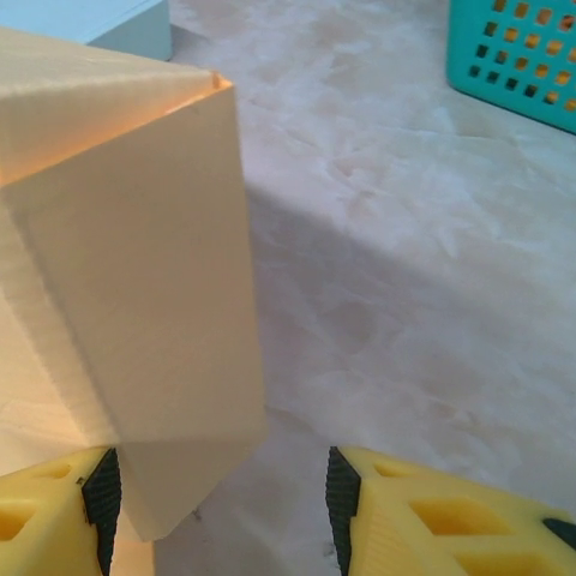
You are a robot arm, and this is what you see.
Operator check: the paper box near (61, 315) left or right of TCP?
left
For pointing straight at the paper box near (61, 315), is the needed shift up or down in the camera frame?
up
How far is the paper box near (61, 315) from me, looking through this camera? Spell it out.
three inches
